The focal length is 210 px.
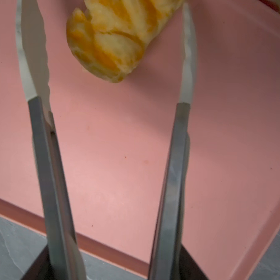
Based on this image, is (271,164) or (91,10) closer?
(91,10)

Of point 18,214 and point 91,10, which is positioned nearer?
point 91,10

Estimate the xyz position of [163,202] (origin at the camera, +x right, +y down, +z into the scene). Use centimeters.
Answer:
(0.9, 2.2, 8.1)

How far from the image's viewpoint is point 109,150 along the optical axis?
20.6 cm

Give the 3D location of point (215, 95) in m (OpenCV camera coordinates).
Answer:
(0.071, -0.041, 0.211)

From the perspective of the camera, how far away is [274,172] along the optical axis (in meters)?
0.240

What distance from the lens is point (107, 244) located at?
0.229 metres

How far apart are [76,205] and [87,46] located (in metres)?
0.148

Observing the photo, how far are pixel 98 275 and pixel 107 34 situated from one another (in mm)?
237

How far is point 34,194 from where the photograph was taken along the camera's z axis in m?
0.203

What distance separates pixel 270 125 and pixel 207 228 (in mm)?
120

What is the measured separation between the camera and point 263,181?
9.45 inches

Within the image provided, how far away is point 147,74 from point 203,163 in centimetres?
10.3

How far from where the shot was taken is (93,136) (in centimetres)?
20.0

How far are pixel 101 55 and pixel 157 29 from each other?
48mm

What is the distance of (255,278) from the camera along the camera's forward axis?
0.270 meters

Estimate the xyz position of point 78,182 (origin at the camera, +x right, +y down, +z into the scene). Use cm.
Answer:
(-6.3, 4.1, 20.8)

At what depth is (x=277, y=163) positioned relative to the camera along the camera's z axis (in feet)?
0.781

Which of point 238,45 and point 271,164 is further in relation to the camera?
point 271,164

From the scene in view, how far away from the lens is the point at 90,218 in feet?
0.715

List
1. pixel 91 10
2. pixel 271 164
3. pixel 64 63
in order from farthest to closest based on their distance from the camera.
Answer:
pixel 271 164, pixel 64 63, pixel 91 10

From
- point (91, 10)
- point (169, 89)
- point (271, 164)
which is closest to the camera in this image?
point (91, 10)

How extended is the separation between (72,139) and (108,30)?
0.100m
